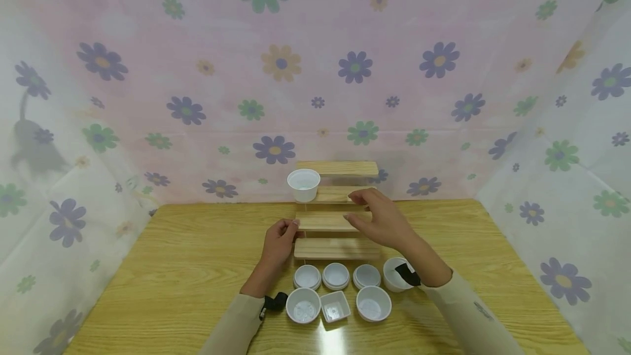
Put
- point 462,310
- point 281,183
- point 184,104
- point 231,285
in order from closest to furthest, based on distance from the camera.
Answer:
point 462,310 → point 184,104 → point 231,285 → point 281,183

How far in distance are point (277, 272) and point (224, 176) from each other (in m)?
0.314

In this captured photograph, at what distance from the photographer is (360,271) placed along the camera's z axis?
20.72 inches

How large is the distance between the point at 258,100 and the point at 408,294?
0.596 m

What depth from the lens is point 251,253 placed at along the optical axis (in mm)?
605

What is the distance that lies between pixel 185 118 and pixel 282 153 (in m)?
0.218

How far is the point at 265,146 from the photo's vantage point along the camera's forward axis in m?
0.557

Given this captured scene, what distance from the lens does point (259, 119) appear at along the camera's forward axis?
0.503m

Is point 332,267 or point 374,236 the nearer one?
point 374,236

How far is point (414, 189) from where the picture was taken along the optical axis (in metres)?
0.701

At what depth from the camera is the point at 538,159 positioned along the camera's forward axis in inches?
21.89

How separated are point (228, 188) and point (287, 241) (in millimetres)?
276

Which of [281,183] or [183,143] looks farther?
[281,183]

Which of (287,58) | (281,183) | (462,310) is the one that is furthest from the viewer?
(281,183)

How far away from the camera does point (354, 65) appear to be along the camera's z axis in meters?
0.432

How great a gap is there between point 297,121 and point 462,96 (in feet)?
1.143

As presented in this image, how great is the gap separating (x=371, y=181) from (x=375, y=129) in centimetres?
18.7

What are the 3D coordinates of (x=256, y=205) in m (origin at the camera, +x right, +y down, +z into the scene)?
(-0.203, 0.095, 0.731)

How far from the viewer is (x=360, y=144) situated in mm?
562

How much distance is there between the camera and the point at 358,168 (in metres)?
0.585

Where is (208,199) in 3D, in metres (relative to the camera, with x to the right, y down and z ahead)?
(-0.343, 0.073, 0.713)

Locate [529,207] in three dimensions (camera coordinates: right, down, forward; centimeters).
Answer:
(50.1, 7.9, 56.6)

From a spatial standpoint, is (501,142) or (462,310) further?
(501,142)
